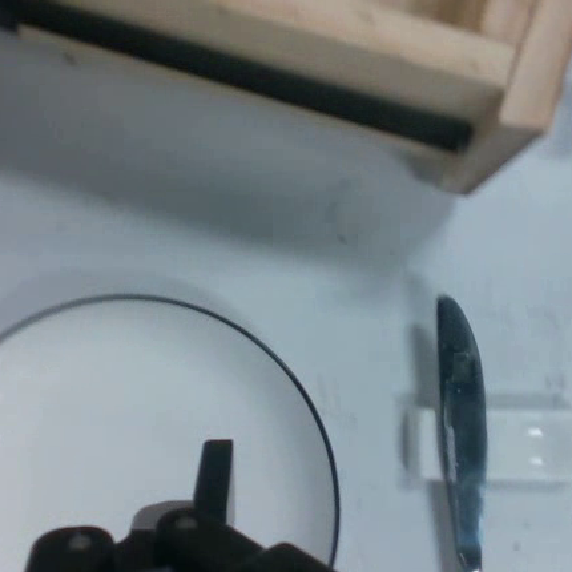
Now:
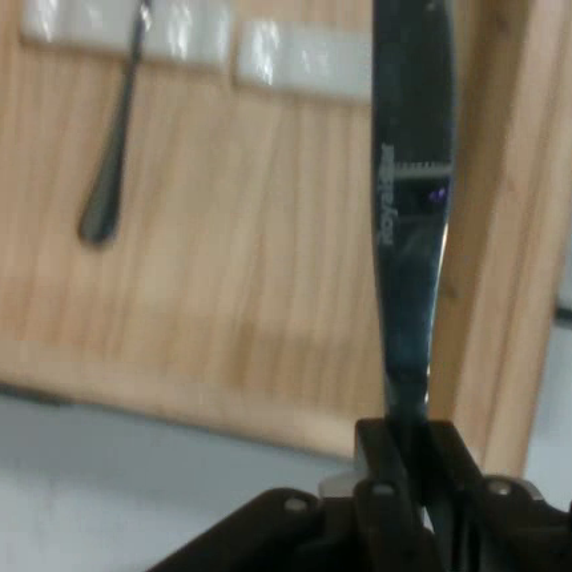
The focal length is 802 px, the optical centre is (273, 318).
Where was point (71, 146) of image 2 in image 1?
out of view
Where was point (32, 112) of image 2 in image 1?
out of view
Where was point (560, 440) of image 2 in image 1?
out of view
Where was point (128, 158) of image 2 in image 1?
out of view
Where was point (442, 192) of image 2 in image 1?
out of view
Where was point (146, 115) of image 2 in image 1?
out of view
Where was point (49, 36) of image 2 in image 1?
out of view
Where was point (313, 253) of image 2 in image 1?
out of view
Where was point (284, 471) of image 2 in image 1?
[250, 182]
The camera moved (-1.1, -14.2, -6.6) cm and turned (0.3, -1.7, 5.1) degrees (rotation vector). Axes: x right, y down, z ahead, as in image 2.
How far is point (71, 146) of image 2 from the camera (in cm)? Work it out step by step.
In image 1: out of view, so can't triangulate
Depth: about 44.7 cm
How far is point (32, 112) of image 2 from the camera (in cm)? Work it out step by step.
In image 1: out of view, so can't triangulate
Depth: about 44.9 cm
